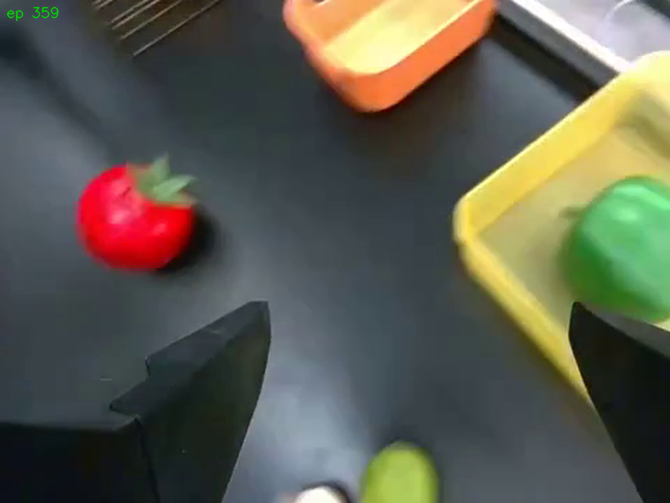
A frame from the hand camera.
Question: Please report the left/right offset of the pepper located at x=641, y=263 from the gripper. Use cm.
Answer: Right: 12.5 cm

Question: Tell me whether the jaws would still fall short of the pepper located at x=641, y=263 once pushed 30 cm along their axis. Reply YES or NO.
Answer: NO

